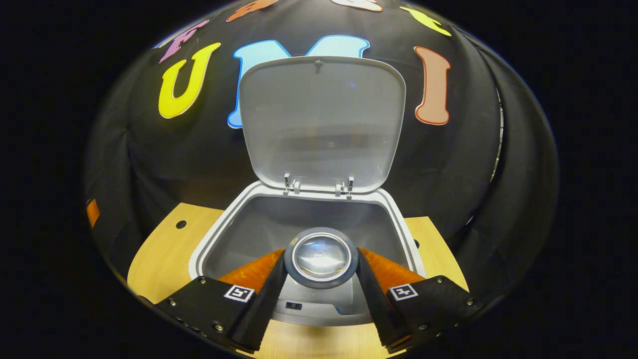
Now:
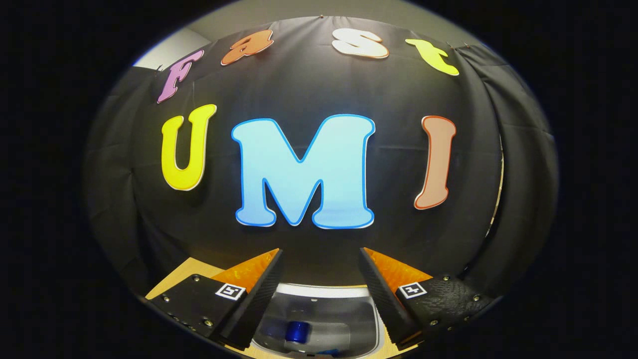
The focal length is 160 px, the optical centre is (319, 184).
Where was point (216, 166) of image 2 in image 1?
[212, 88]
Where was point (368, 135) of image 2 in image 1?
[363, 48]
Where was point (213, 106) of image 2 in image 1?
[217, 43]
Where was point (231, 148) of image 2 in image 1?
[230, 68]
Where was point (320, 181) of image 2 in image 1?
hidden
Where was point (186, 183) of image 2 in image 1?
[180, 107]
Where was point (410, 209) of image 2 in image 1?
[411, 118]
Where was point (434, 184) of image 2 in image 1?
[432, 102]
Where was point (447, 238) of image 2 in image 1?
[451, 170]
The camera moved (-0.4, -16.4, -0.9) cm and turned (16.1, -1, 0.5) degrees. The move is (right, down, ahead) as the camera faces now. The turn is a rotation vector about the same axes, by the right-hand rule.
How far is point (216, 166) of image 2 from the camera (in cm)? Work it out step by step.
Match in image 1: (212, 88)
Lens distortion: too large to triangulate
Estimated depth ≈ 37.4 cm
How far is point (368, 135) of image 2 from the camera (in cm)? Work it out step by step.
Match in image 1: (363, 48)
Lens distortion: too large to triangulate
Estimated depth ≈ 33.8 cm
